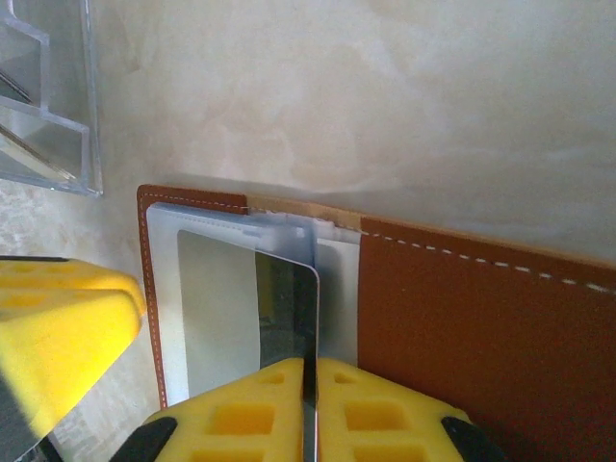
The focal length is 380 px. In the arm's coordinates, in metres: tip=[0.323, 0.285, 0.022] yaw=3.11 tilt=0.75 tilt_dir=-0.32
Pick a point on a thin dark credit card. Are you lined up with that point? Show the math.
Thin dark credit card: at (287, 308)
Where the gripper would land if it went straight down: (337, 359)
Offset right in the picture ≈ -0.009 m
Offset up in the picture ≈ 0.016 m
Picture right, in the arm's axes = (cos(yaw), sin(yaw)) = (cos(3.11), sin(3.11)) = (-1.000, 0.032)
Picture up, in the arm's axes = (-sin(yaw), cos(yaw)) = (-0.032, -1.000)
Move = offset right × picture right + offset up × picture up = -0.009 × (-1.000, 0.032) + 0.016 × (-0.032, -1.000) = (0.008, -0.016) m
Target = tip + move = (0.323, 0.285) + (0.008, -0.016) = (0.331, 0.269) m
Distance to move = √(0.008² + (-0.016)²) = 0.018 m
Lined up (within 0.02 m)? 0.018 < 0.02, so yes
